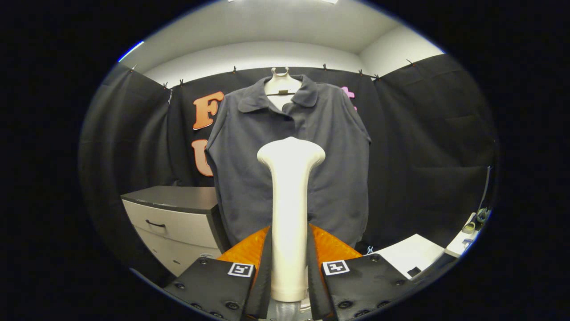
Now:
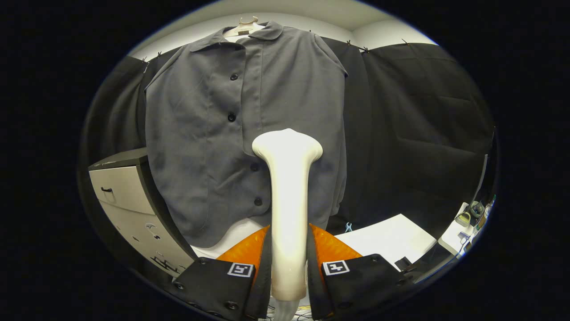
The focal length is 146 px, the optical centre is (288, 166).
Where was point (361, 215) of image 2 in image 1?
[382, 239]
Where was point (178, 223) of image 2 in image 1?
hidden
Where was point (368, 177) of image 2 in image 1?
[389, 205]
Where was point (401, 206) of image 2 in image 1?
[416, 227]
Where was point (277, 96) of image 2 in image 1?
[322, 167]
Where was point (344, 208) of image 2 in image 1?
[368, 235]
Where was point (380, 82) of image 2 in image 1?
[394, 114]
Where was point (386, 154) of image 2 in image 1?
[403, 183]
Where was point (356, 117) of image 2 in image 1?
[374, 152]
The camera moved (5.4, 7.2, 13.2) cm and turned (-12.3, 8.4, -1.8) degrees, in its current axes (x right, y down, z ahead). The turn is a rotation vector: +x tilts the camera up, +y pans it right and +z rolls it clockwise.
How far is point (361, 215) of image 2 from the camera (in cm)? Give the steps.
Same point in image 1: (382, 239)
Lens distortion: too large to triangulate
Estimated depth ≈ 109.3 cm
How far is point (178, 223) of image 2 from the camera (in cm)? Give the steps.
Same point in image 1: hidden, so can't triangulate
Estimated depth ≈ 23.8 cm
